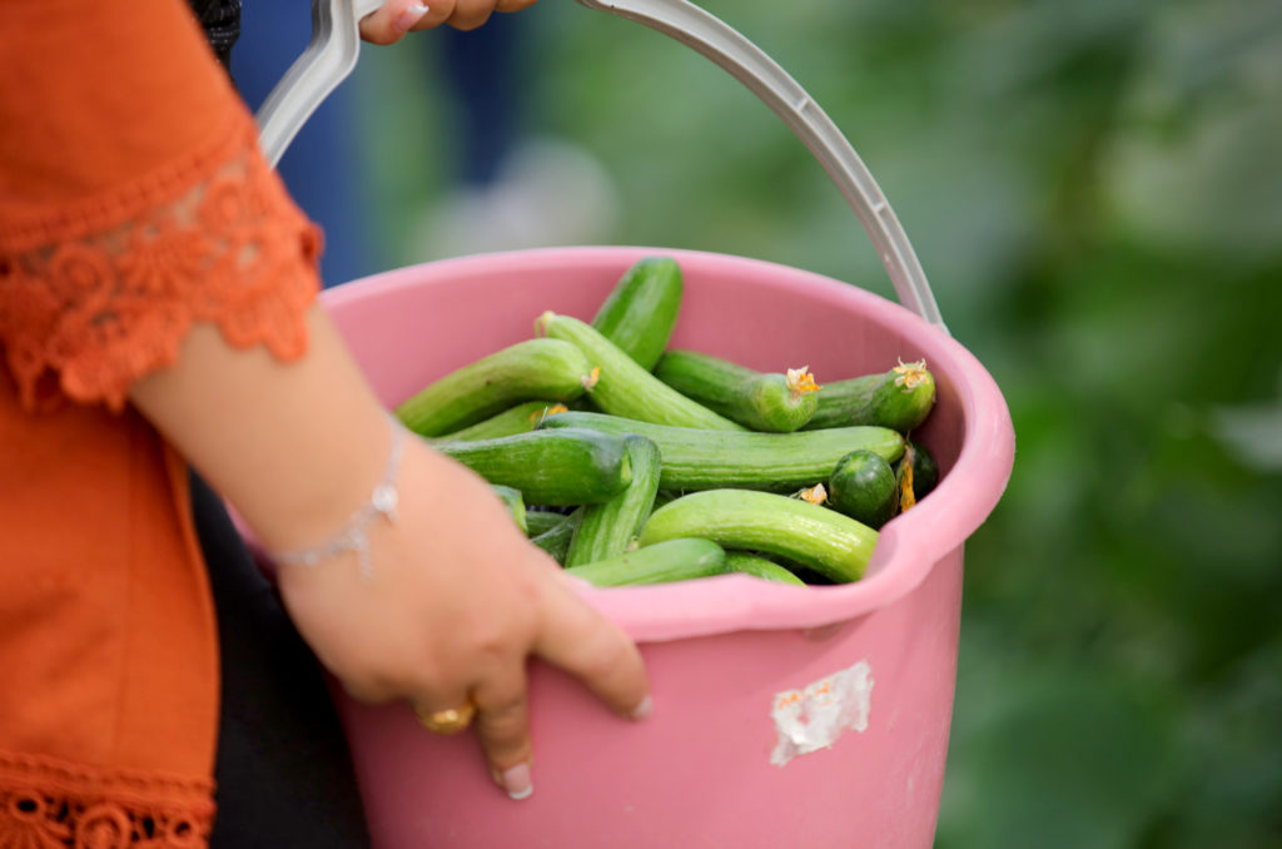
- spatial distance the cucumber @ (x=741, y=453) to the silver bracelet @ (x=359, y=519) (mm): 292
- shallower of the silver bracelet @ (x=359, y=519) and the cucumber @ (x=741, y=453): silver bracelet
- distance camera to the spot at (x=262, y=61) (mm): 1076
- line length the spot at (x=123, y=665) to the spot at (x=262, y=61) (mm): 601
